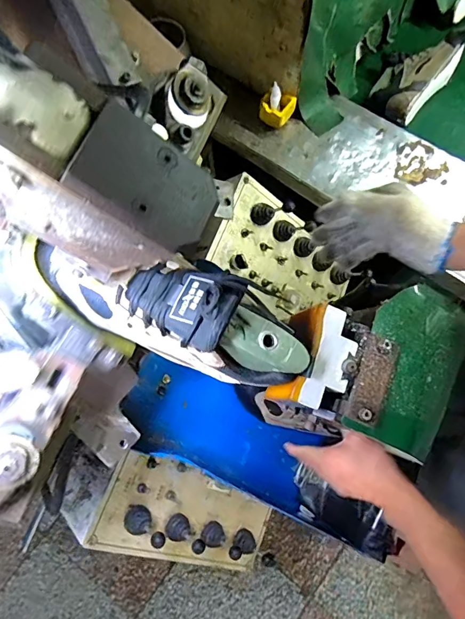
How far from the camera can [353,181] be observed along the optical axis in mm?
862

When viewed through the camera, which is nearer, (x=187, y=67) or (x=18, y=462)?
(x=18, y=462)

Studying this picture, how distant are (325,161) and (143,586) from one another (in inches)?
52.93

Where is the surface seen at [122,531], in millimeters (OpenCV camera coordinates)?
(-168, 339, 630)

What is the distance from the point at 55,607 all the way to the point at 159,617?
12.72 inches

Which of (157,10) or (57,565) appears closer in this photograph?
(157,10)

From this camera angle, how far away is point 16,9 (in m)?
0.329

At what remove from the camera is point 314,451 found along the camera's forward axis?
1.924 feet

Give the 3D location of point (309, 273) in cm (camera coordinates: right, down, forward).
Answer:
(15.3, -7.2, 82.8)

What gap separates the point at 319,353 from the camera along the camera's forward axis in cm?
40.1

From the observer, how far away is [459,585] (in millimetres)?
415

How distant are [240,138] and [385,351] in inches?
26.10

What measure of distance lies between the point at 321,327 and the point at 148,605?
4.316ft

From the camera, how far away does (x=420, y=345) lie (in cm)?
42.6

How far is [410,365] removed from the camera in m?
0.419

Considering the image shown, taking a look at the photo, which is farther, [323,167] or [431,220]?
[323,167]

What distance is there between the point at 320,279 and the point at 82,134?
0.715m

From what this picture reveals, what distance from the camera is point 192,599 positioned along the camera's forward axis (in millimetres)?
1283

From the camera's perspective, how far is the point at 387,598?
1265 millimetres

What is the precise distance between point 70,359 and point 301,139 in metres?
0.743

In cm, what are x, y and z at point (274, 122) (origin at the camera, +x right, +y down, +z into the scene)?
(9.0, -39.8, 88.1)

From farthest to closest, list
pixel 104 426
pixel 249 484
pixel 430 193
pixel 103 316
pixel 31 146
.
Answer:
pixel 430 193, pixel 249 484, pixel 104 426, pixel 103 316, pixel 31 146

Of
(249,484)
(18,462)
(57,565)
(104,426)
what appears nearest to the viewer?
(18,462)
